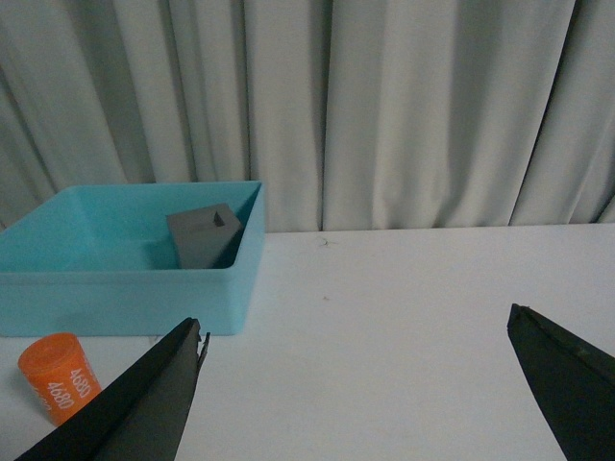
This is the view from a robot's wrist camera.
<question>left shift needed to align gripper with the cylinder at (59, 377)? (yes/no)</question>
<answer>yes</answer>
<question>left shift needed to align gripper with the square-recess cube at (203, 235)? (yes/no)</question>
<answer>yes</answer>
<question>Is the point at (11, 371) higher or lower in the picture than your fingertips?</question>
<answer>lower</answer>
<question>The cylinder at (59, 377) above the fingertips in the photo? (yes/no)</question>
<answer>no</answer>
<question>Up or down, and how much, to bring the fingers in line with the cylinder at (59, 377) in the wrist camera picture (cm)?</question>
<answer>down by 19.9</answer>
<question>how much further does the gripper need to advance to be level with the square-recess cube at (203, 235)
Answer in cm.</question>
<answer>34.7</answer>
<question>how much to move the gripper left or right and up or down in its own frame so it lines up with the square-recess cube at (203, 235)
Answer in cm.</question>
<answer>left by 14.3, down by 17.6</answer>
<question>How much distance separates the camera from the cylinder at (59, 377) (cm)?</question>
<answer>32.4</answer>
